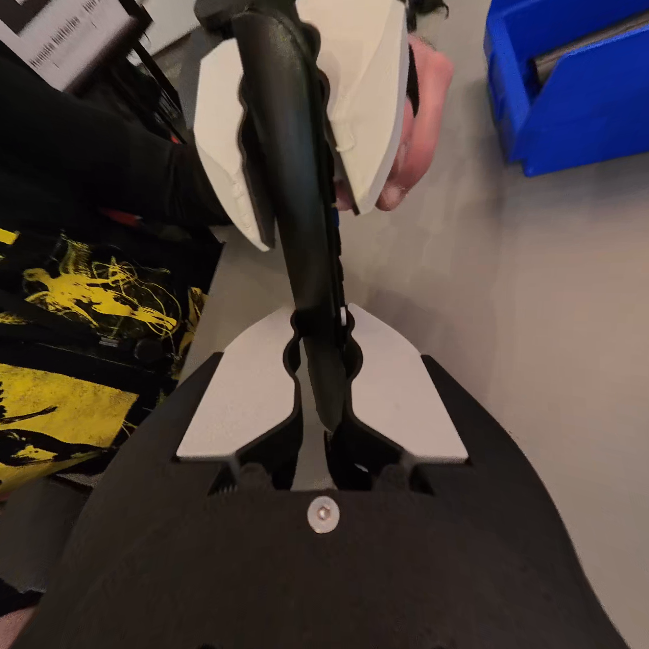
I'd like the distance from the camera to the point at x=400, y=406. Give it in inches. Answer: 3.0in.
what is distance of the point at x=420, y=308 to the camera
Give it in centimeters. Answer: 24.7cm.
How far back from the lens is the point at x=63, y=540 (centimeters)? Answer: 28.4cm.
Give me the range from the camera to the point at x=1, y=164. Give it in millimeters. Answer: 245mm.
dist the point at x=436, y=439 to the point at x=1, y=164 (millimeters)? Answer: 403mm.
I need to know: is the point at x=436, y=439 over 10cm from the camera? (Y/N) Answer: N.
